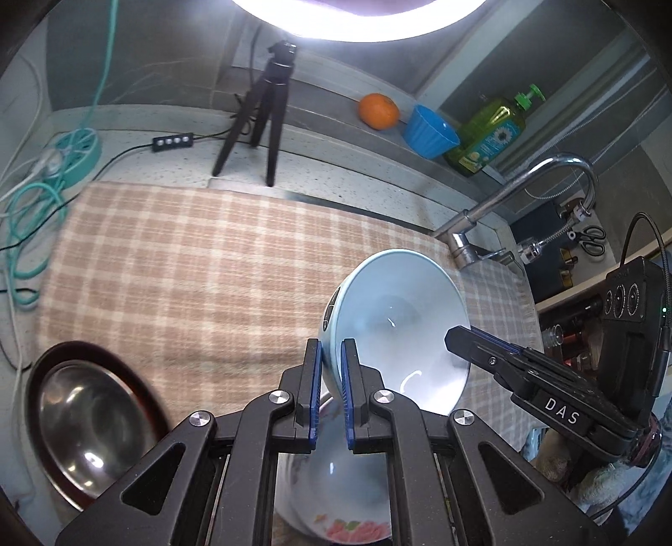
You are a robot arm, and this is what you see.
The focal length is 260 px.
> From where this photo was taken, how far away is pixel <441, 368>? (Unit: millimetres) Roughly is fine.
162 mm.
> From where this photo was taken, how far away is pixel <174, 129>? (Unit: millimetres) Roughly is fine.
313 mm.
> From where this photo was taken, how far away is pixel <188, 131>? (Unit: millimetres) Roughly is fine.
325 mm.
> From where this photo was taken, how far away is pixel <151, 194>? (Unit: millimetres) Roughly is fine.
241 mm.
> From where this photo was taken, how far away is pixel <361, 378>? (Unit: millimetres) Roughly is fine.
88 mm.
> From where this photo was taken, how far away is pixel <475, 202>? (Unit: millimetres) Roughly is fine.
571 mm.
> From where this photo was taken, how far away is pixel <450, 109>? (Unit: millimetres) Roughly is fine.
458 mm.
